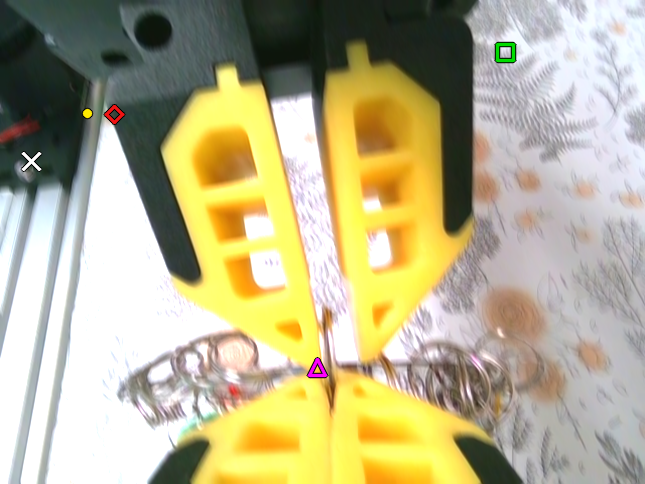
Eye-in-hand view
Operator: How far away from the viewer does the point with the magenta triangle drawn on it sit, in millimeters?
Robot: 88mm.
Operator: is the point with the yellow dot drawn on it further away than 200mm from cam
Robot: Yes.
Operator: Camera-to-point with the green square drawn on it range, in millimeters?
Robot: 384mm.
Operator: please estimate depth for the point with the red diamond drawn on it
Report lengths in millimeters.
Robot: 68mm.
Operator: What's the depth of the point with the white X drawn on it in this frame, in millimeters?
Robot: 336mm.
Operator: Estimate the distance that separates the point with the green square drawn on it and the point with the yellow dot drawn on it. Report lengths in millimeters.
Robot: 410mm.
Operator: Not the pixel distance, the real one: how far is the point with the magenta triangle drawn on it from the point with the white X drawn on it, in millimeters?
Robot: 366mm.
